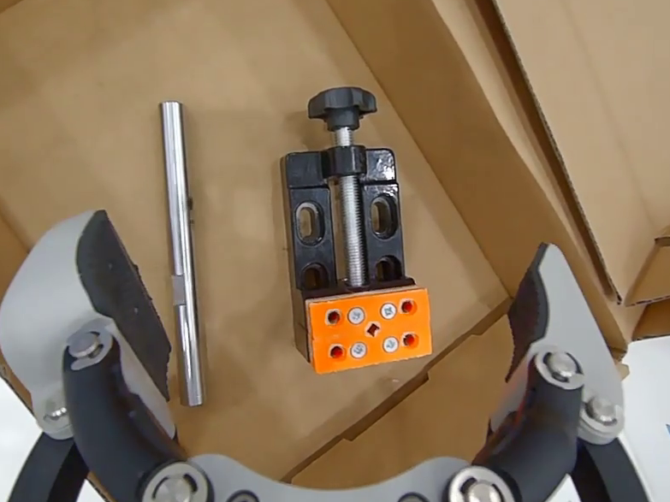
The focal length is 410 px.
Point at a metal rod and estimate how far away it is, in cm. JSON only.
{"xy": [182, 254], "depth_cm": 20.9}
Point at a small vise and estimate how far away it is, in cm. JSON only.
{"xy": [353, 271], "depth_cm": 19.9}
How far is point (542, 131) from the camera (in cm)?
18.1
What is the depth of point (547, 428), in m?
0.070
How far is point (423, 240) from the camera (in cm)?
24.1
